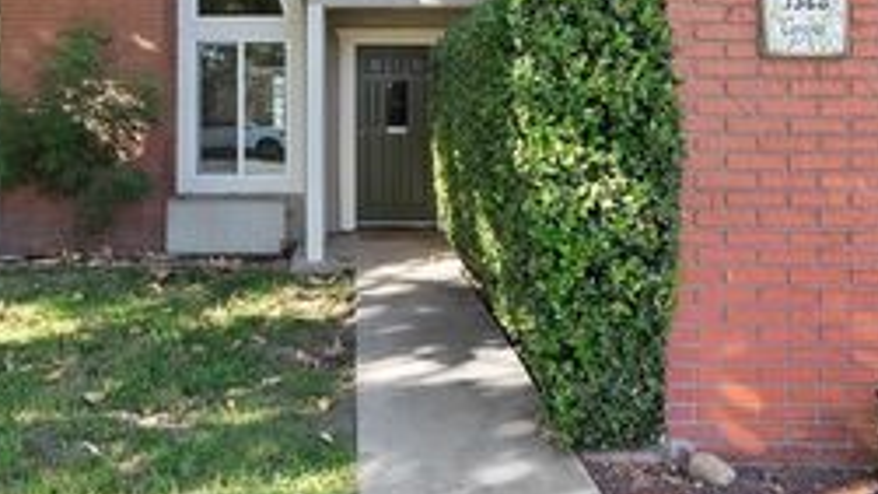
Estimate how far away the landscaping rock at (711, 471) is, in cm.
503.1
